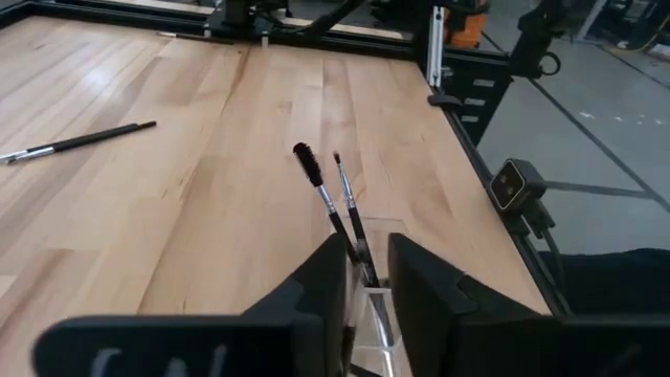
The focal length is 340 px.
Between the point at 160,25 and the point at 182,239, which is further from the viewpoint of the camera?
the point at 160,25

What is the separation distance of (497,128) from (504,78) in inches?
74.37

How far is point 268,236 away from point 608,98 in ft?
13.269

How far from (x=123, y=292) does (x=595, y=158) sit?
2.841 metres

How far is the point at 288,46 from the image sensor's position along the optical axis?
67.2cm

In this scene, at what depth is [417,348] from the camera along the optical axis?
8.0 cm

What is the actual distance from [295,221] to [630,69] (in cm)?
539.6

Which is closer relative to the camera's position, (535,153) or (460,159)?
(460,159)

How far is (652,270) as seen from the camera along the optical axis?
502 mm

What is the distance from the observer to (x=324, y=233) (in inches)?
12.89

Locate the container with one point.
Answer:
(379, 313)

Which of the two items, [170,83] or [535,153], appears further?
[535,153]

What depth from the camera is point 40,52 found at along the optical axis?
51.1cm

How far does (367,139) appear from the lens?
46.0 cm

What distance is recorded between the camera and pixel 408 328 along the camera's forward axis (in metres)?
0.085

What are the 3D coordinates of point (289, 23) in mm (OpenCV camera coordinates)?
(-102, -354, 711)

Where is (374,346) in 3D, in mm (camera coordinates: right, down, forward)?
(26, 111, 243)

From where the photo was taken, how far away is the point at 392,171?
1.362 feet
